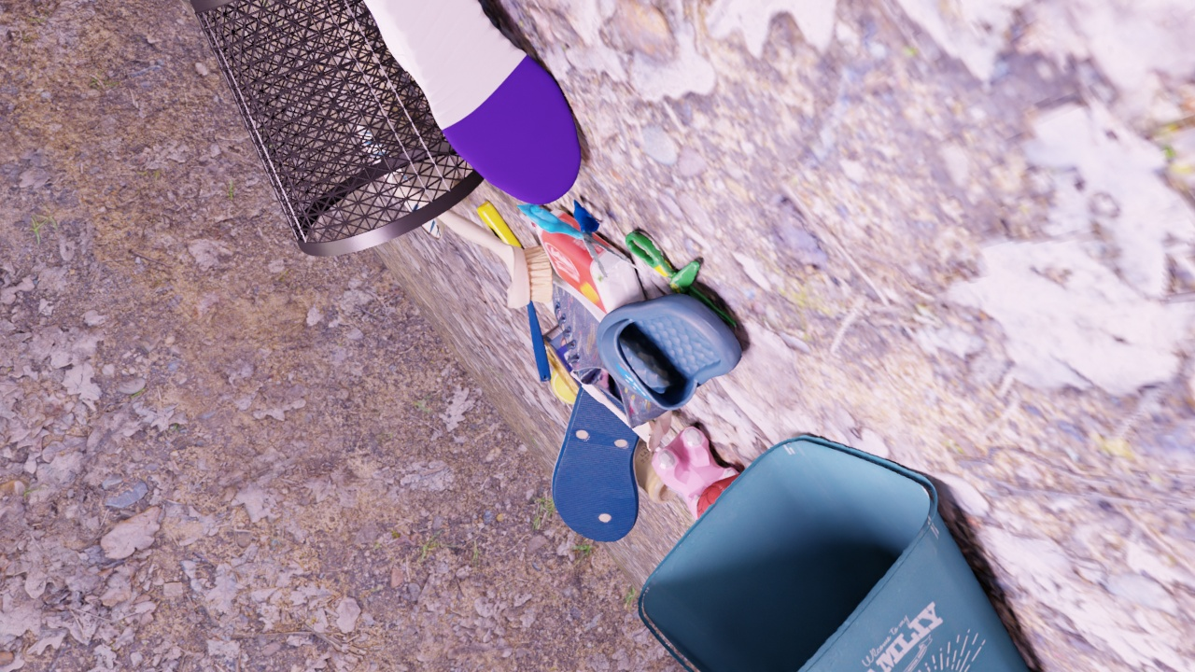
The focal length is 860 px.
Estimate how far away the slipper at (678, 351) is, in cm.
72.6
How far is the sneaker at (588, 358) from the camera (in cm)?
89.7
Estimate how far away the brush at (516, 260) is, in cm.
92.4
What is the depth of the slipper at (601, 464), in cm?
108.7
